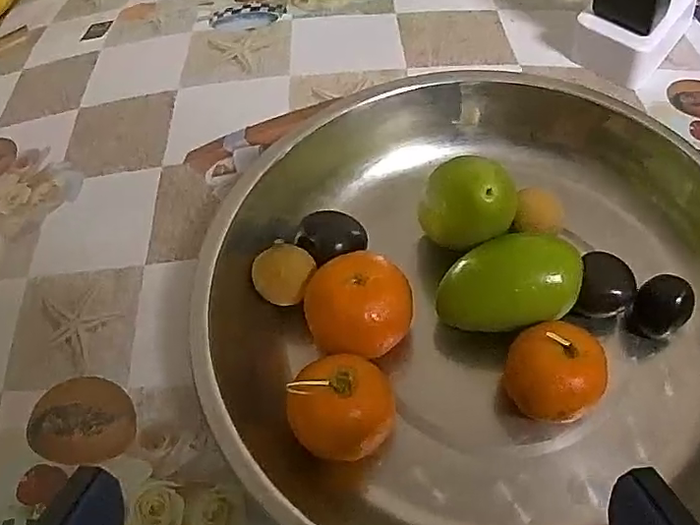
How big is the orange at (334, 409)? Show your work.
Physical span: about 3.7 cm
Opposite edges: (285, 414), (395, 403)
Span in pixels = sqrt((395 - 285)^2 + (414 - 403)^2) = 111 px
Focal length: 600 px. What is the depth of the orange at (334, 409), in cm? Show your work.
Depth = focal length * physical span / span in pixels = 600 * 3.7 / 111 = 20.0 cm
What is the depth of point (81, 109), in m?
0.331
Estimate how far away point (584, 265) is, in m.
0.228
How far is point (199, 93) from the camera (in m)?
0.325
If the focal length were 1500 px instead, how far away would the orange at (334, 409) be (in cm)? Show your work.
Depth = focal length * physical span / span in pixels = 1500 * 3.7 / 111 = 50.0 cm
